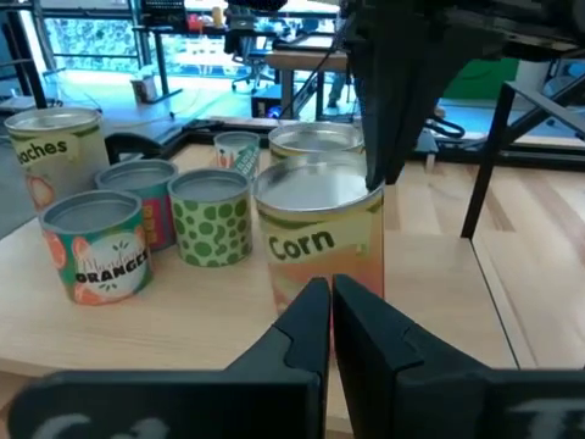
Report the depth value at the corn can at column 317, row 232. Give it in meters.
The z-distance from the camera to the corn can at column 317, row 232 is 0.194 meters.
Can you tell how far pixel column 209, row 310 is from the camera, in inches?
The depth of pixel column 209, row 310 is 10.5 inches.
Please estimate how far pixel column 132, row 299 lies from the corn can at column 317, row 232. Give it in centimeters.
Measured point to point, pixel column 132, row 299 and the corn can at column 317, row 232 are 15.7 centimeters apart.
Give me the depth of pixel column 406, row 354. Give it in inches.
The range from the camera to pixel column 406, row 354 is 2.5 inches.
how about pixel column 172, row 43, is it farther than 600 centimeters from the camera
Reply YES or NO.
NO
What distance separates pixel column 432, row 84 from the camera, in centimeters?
The z-distance from the camera to pixel column 432, row 84 is 18.1 centimeters.
